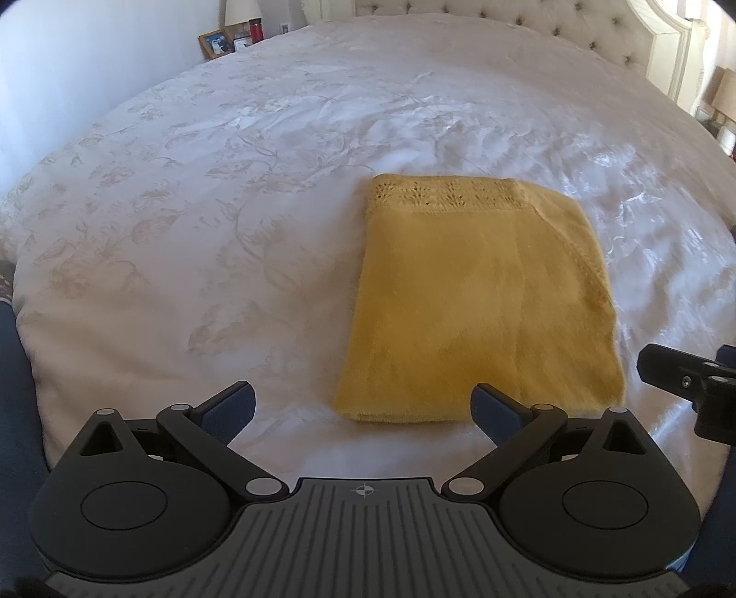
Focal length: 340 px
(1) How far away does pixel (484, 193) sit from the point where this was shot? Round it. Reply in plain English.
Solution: Roughly 0.29m.
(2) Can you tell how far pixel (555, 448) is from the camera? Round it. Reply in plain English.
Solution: Maybe 0.08m.
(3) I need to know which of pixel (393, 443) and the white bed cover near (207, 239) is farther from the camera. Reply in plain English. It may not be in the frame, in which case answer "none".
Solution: It would be the white bed cover near (207, 239).
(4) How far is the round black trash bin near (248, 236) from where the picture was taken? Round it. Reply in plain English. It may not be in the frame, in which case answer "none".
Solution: none
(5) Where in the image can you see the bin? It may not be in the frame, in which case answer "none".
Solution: none
